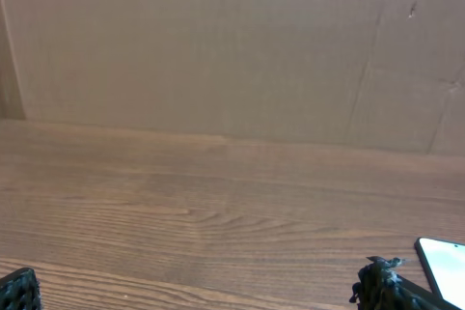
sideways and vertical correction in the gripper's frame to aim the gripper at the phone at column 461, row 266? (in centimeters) 27.5 cm to the right, 15.0 cm down
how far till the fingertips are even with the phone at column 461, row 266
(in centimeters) 17.2 cm
